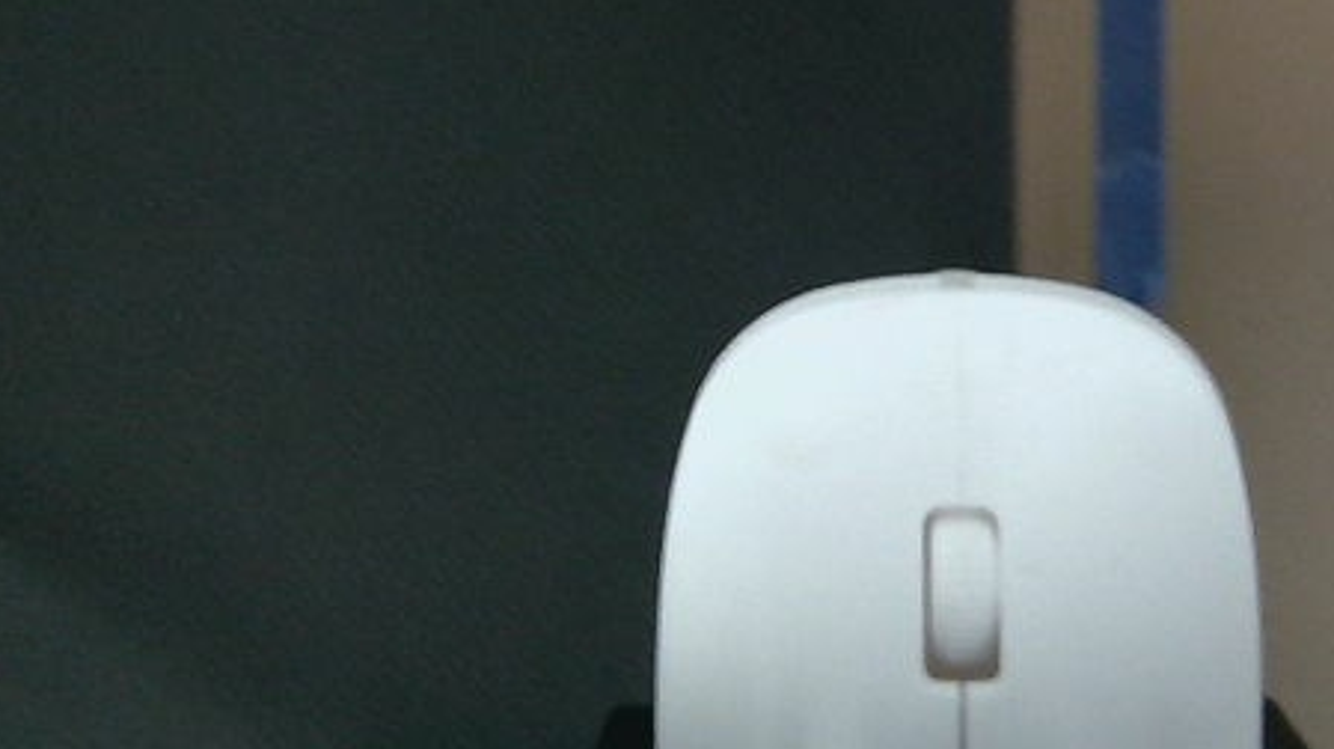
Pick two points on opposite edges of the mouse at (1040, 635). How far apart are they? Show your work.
Physical span ≈ 5.7 cm
Edges: (659, 621), (1259, 644)
Span in pixels = √((1259 - 659)² + (644 - 621)²) = 600 px
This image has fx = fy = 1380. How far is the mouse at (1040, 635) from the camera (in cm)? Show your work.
Depth = focal length × physical span / span in pixels = 1380 × 5.7 / 600 = 13.1 cm
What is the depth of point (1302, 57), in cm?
19.3
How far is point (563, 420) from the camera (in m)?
0.19
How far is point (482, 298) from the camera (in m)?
0.19
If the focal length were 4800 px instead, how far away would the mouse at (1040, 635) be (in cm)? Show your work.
Depth = focal length × physical span / span in pixels = 4800 × 5.7 / 600 = 45.6 cm
